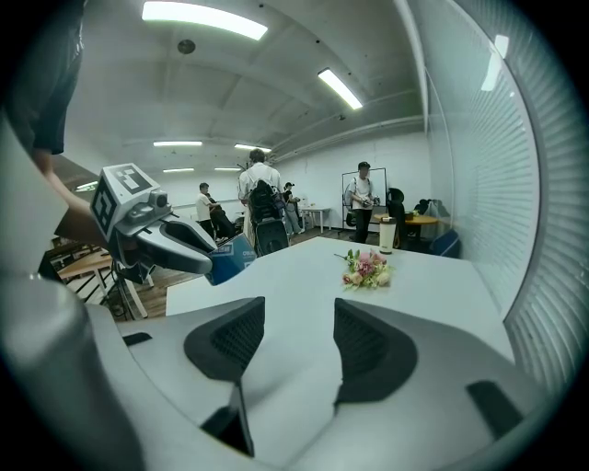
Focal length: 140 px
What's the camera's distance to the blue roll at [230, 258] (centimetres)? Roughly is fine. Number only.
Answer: 17
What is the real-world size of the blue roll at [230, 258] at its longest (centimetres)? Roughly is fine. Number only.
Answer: 7
